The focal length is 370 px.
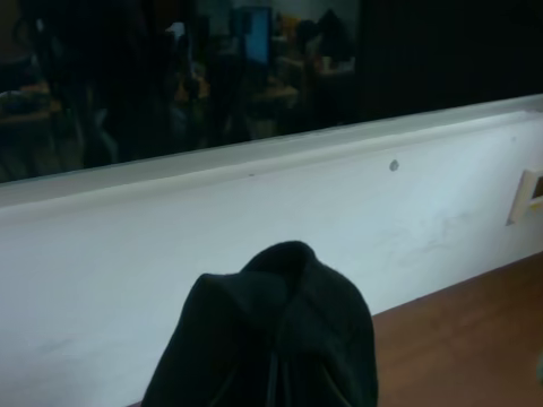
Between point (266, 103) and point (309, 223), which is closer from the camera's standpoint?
point (266, 103)

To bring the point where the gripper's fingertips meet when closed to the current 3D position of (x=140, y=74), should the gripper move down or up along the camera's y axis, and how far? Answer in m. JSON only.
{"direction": "up", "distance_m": 0.184}

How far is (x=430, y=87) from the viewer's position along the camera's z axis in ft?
1.92

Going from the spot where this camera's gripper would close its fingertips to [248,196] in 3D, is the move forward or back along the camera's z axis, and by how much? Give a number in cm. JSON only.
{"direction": "forward", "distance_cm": 41.1}

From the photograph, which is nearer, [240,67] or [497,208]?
[240,67]

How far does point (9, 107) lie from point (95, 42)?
0.12 meters

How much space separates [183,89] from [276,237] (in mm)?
246

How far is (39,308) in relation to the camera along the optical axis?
1.537 feet

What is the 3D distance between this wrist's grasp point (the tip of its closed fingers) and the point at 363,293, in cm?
64.3

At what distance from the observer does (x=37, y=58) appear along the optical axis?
0.39 m

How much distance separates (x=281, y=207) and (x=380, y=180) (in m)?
0.17

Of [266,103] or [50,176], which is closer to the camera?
[50,176]

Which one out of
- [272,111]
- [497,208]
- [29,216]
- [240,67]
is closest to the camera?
[29,216]

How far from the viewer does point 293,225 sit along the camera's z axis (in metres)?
0.56

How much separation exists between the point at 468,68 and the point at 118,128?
0.55 m

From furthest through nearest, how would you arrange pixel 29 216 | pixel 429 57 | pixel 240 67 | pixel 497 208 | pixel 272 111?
pixel 497 208, pixel 429 57, pixel 272 111, pixel 240 67, pixel 29 216

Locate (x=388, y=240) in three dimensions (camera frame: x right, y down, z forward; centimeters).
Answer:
(21.2, 6.6, 65.7)

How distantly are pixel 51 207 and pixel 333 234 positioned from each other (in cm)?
39.4

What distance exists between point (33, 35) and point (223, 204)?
0.28 metres

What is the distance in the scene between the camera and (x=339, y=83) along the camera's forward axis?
524mm

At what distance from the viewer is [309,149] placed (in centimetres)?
51.3

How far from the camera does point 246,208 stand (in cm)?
51.5

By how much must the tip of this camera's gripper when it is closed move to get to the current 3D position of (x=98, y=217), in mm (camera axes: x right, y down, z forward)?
(-208, -17, 350)

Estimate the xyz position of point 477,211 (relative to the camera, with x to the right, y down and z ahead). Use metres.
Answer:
(0.416, 0.017, 0.722)

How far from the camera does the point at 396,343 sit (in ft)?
2.24

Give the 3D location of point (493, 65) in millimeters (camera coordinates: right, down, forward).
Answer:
(381, -237, 611)

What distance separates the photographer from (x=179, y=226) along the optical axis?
1.604ft
